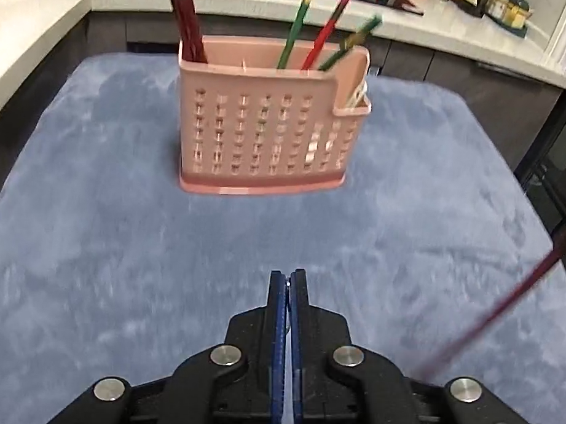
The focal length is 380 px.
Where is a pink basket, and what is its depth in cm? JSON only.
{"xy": [261, 128], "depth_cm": 34.8}
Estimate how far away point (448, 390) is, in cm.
6.6
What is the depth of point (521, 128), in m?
1.03
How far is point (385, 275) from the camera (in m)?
0.36
